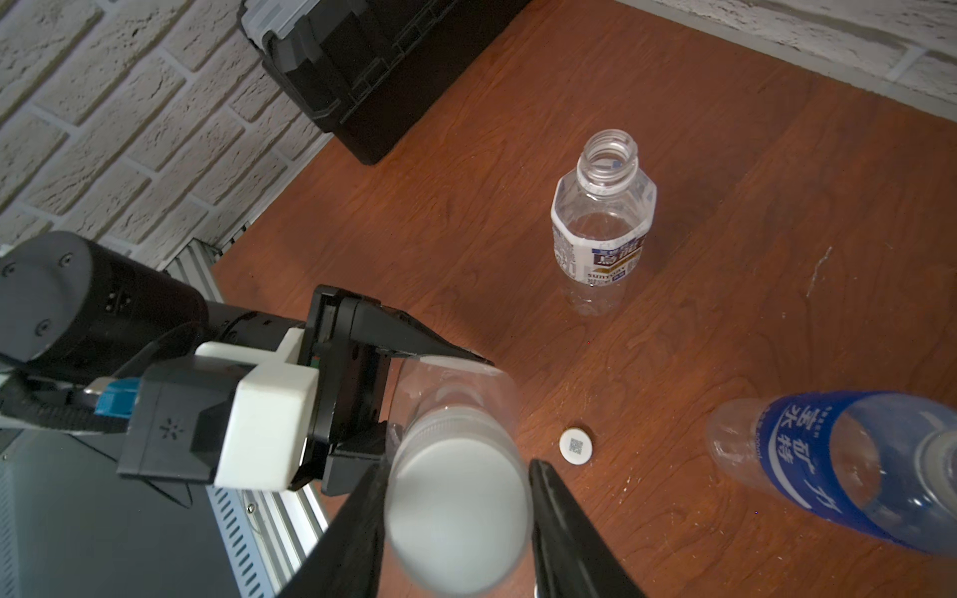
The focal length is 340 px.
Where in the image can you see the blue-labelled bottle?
[848, 465]
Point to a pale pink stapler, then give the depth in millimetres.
pale pink stapler not found
